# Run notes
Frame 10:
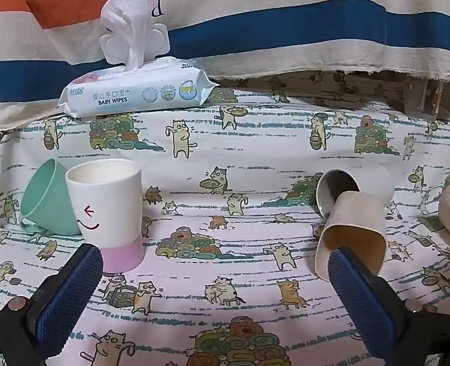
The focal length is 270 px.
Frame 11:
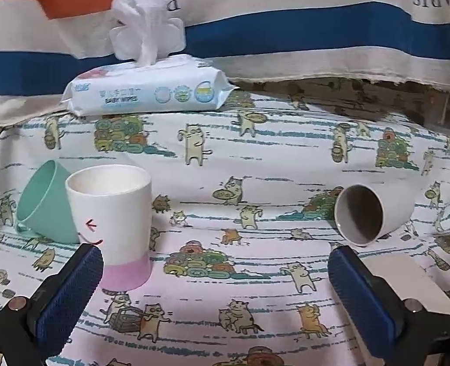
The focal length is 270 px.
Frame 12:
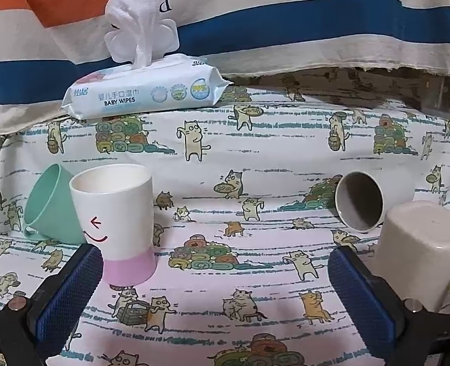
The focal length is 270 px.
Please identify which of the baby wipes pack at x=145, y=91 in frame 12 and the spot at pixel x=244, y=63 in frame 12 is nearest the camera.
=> The baby wipes pack at x=145, y=91 in frame 12 is the nearer one.
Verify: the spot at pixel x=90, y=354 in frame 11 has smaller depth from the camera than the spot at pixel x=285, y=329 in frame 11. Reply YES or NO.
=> YES.
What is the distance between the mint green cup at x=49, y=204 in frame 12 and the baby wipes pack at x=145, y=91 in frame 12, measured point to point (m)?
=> Around 0.176m.
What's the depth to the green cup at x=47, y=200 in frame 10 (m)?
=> 0.272m.
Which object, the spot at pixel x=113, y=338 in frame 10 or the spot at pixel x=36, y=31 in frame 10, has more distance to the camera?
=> Looks like the spot at pixel x=36, y=31 in frame 10.
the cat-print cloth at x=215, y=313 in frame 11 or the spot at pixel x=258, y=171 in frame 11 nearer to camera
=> Looks like the cat-print cloth at x=215, y=313 in frame 11.
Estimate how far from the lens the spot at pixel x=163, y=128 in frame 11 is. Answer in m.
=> Its depth is about 0.320m.
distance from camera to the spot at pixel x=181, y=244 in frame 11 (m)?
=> Looks like 0.313m.
